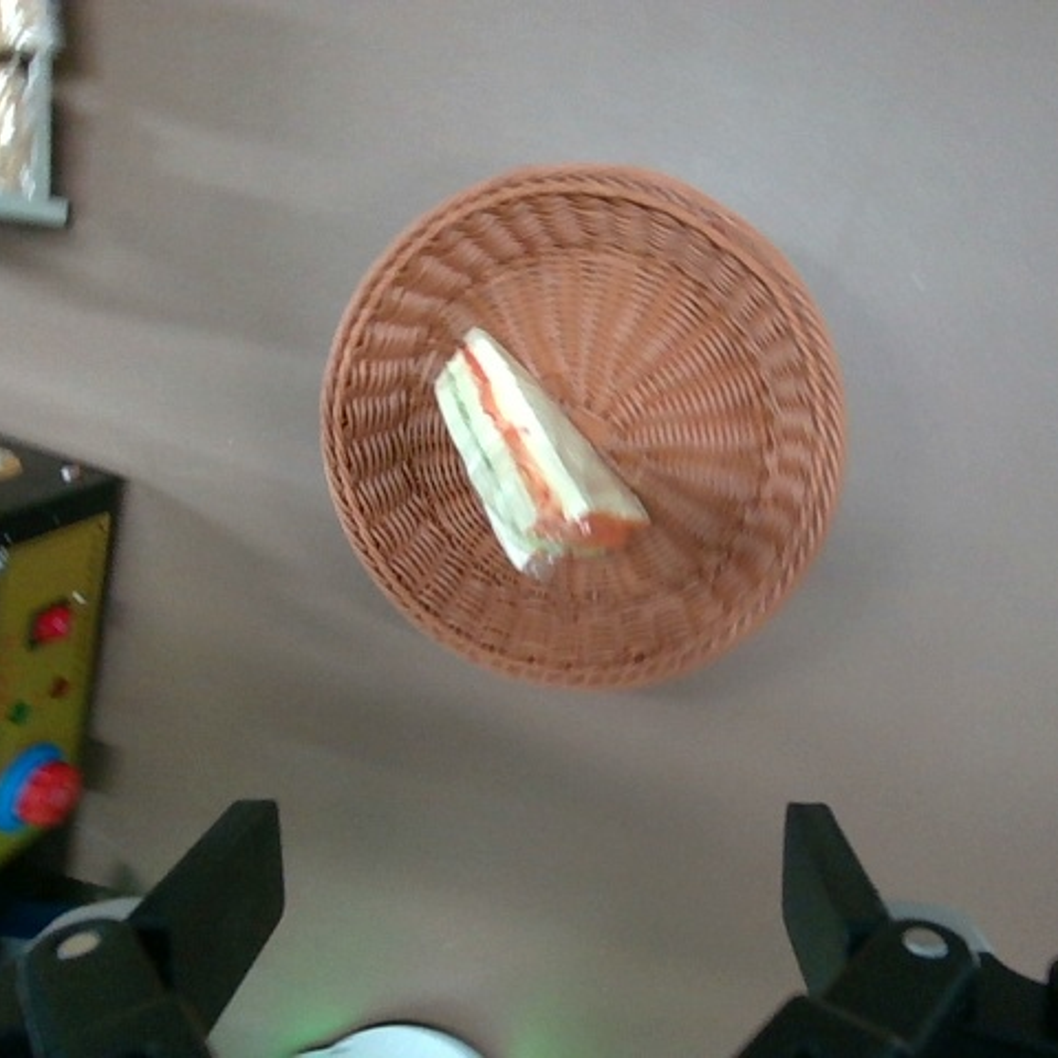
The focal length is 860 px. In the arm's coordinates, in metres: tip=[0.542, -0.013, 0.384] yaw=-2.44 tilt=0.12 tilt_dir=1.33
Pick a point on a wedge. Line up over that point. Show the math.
Wedge: pixel (532, 448)
Spot straight below the gripper: (638, 483)
Error right in the picture ≈ -0.050 m
Error up in the picture ≈ 0.033 m
Picture right, in the arm's axes = (cos(yaw), sin(yaw)) = (cos(-2.44), sin(-2.44)) = (-0.764, -0.645)
Picture up, in the arm's axes = (-sin(yaw), cos(yaw)) = (0.645, -0.764)
Move = error right · picture right + error up · picture up = -0.050 · (-0.764, -0.645) + 0.033 · (0.645, -0.764) = (0.059, 0.007) m
Target = tip + move = (0.542, -0.013) + (0.059, 0.007) = (0.601, -0.006) m
Distance to move = √(0.059² + 0.007²) = 0.059 m
Lined up already (within 0.02 m)? 0.059 ≥ 0.02, so no
